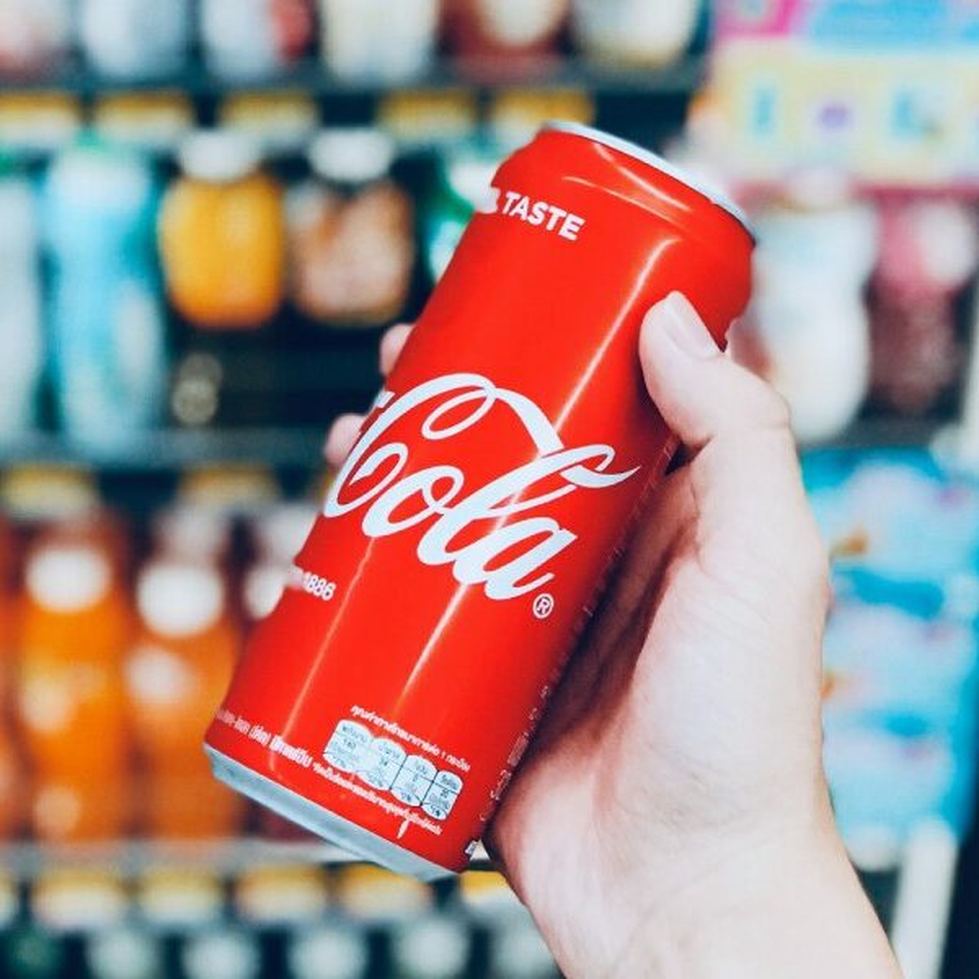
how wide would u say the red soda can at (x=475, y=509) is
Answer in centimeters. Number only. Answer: 5.2
